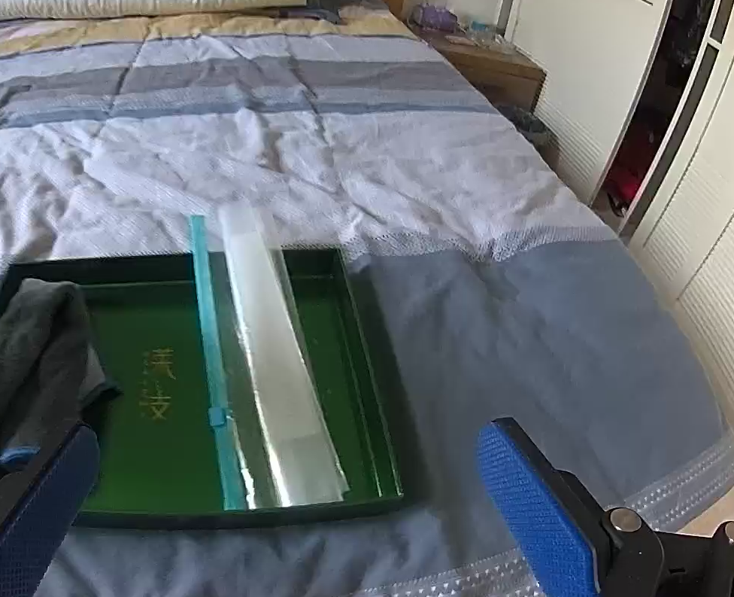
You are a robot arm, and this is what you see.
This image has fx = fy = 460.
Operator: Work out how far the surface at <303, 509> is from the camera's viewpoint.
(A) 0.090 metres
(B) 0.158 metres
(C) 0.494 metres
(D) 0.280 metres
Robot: (D) 0.280 metres
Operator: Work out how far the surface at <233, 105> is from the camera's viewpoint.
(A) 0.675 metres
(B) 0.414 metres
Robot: (A) 0.675 metres
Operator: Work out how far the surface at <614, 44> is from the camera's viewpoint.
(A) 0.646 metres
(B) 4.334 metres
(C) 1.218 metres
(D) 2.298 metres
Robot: (C) 1.218 metres
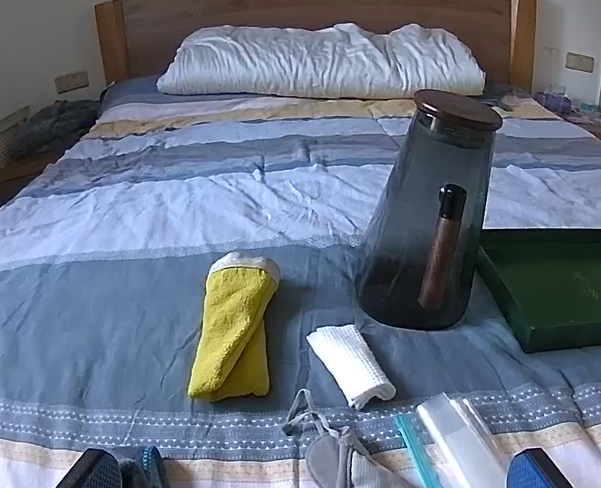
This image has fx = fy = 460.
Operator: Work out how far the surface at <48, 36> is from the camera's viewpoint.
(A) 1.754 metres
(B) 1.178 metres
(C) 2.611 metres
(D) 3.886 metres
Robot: (A) 1.754 metres
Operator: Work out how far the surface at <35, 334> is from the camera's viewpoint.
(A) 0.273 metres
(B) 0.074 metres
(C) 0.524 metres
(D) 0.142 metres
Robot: (C) 0.524 metres
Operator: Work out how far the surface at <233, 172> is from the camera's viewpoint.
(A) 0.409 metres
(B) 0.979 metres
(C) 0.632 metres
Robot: (B) 0.979 metres
